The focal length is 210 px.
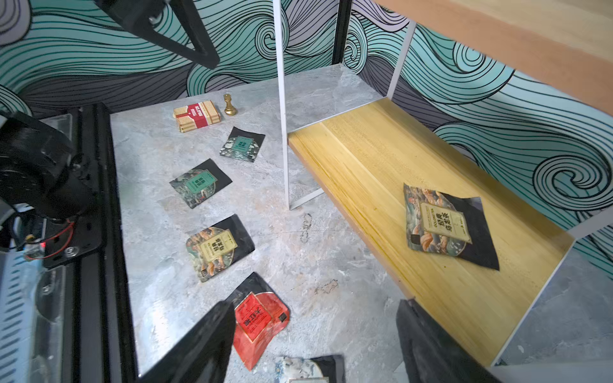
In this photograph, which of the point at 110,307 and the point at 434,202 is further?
the point at 110,307

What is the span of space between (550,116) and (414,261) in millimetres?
462

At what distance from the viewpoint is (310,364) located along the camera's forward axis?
0.904ft

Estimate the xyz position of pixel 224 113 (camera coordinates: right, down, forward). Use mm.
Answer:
(-222, -181, 550)

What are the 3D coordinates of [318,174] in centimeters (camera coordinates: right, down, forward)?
(0.8, -1.6, 24.8)

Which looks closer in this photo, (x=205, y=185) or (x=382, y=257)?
(x=382, y=257)

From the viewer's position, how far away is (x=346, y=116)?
0.31 m

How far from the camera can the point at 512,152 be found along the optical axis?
1.545ft

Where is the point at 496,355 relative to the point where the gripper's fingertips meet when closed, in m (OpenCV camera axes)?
(0.138, 0.066, 0.066)

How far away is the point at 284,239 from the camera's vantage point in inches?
14.67

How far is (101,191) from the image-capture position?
0.39m

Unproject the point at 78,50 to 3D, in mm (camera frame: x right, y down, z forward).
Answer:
(-505, -279, 463)

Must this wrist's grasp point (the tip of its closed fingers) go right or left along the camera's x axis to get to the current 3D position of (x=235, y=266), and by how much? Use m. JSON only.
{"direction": "left", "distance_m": 0.123}

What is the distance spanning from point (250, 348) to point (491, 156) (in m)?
0.61

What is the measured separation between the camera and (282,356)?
278 mm

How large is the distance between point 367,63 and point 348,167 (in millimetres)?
599

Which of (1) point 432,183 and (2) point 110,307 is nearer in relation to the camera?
(1) point 432,183

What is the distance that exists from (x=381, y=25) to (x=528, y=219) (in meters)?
0.63

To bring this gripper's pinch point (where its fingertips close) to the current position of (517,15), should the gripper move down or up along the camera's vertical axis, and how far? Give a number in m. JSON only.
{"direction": "up", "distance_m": 0.111}

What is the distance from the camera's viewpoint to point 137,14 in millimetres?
189

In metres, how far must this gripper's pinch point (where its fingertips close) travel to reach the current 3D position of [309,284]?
0.26

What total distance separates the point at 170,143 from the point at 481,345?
583 mm

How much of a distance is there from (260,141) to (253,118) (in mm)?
85

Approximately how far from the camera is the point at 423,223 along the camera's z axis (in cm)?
21.5

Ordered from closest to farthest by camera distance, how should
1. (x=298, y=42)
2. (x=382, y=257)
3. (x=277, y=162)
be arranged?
(x=382, y=257), (x=277, y=162), (x=298, y=42)

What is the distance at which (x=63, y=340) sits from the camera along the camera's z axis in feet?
0.89

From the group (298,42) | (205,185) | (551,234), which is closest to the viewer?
(551,234)
